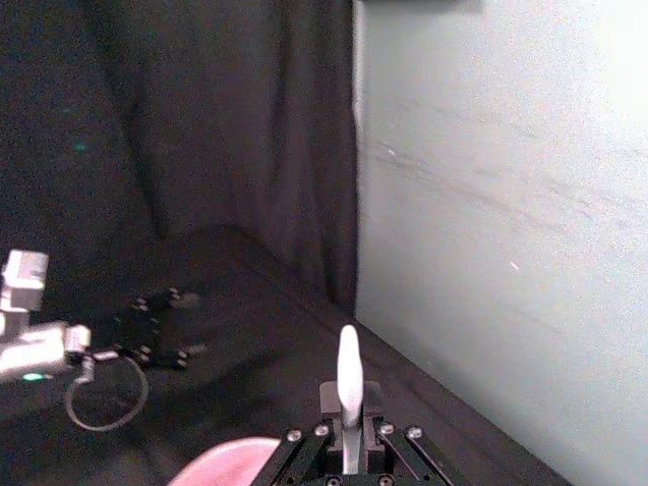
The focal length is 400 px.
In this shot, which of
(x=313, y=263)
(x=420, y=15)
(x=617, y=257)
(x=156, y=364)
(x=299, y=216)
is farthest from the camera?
(x=313, y=263)

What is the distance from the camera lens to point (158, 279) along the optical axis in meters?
0.793

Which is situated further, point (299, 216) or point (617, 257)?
point (299, 216)

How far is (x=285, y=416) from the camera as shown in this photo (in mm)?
517

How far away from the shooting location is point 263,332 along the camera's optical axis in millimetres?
655

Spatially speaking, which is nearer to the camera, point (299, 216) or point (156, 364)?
point (156, 364)

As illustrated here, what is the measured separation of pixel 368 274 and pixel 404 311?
0.141m

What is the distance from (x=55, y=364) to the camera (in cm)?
44.5

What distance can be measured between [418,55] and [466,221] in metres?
0.332

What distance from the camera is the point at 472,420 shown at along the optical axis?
0.499 m

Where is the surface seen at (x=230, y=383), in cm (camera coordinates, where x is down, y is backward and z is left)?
(19.9, -56.4, 13.2)

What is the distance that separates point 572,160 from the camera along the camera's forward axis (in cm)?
60.8

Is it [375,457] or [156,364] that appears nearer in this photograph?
[375,457]

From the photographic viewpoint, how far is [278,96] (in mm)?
879

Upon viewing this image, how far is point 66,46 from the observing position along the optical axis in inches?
27.18

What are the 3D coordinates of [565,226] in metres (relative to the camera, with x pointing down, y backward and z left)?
(-0.026, -0.648, -0.392)

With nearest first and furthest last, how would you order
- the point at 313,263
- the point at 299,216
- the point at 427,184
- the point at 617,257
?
the point at 617,257
the point at 427,184
the point at 299,216
the point at 313,263

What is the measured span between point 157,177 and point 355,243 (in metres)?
0.503

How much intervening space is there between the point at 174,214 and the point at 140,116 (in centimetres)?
23.2

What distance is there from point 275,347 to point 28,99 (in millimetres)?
613

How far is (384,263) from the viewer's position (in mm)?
1037

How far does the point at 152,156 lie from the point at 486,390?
0.898 m

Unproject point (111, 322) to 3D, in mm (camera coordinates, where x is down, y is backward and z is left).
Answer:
(97, -487, 261)
